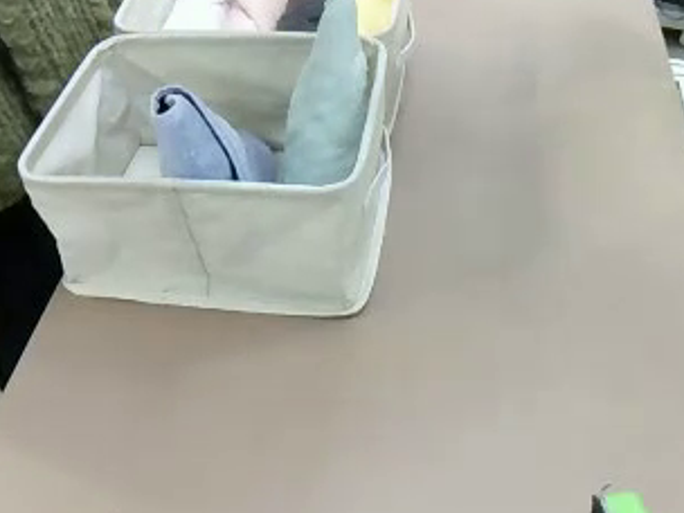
(1) what is distance of the bins at (208, 232) to the camera
No need to be exact.
Solution: 0.63 m
(2) Which is closer: the surface at (568, 160), the surface at (316, 379)?
Solution: the surface at (316, 379)
(3) Could you estimate how far the surface at (617, 246) is from the camera? No need to be exact.
Solution: 0.72 m
(4) What distance is the surface at (284, 253) from the camera at? No need to be exact.
Solution: 0.63 m
(5) Guess how far the surface at (46, 208) is from the lens. No need to be exact.
Solution: 0.63 m
